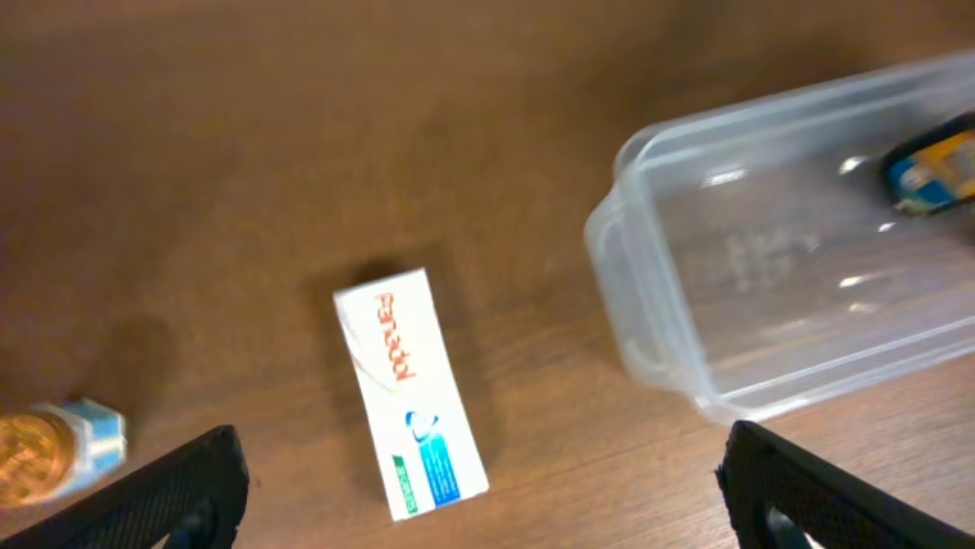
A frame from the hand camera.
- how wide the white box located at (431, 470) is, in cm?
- I'd say 4.7 centimeters.
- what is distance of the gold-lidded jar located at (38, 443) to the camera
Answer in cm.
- Around 21.3 centimeters.
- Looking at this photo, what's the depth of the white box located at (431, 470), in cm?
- Its depth is about 25.0 centimeters.
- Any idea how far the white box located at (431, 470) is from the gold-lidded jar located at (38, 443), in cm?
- Close to 17.3 centimeters.
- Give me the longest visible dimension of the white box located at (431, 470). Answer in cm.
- Best guess, 11.9 centimeters.
